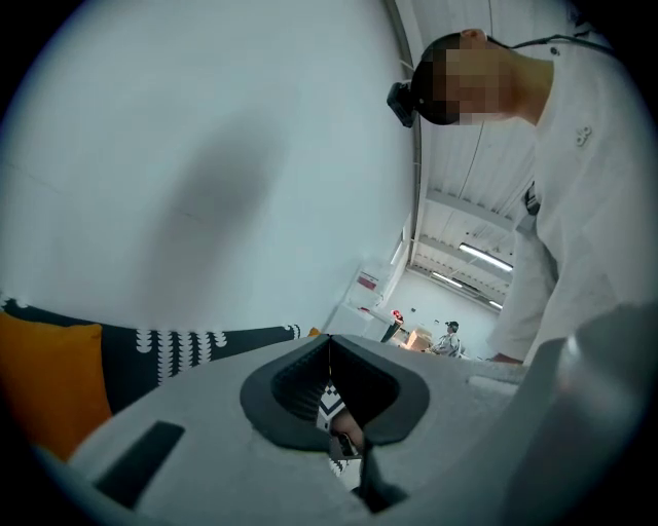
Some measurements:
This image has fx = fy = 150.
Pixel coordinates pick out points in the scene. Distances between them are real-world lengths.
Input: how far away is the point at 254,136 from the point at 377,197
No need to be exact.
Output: ~3 ft
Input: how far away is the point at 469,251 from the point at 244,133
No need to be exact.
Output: ~12 ft
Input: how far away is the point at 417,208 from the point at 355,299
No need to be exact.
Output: ~8 ft
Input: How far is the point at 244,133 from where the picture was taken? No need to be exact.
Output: ~1 ft
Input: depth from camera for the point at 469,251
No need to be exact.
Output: ~8 ft
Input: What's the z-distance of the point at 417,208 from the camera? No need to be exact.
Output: ~9 ft
